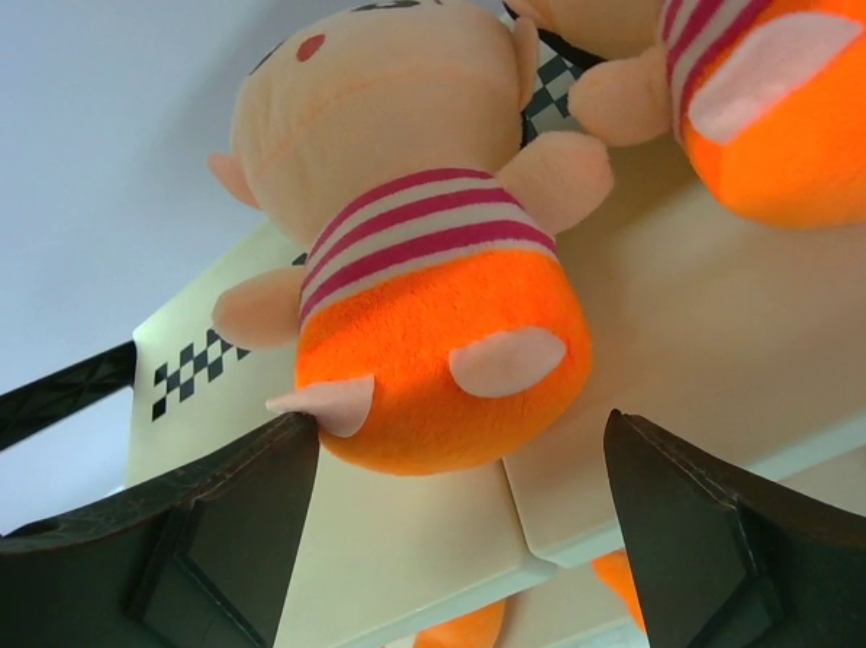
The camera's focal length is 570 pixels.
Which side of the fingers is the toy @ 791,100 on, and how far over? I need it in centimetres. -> Roughly 7 centimetres right for the toy @ 791,100.
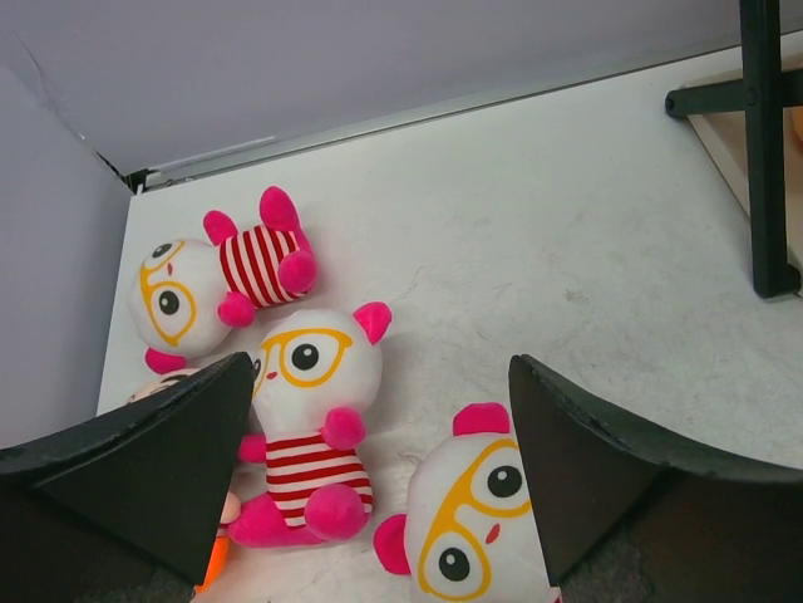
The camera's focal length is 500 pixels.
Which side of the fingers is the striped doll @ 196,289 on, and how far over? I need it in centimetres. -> Roughly 18 centimetres left for the striped doll @ 196,289.
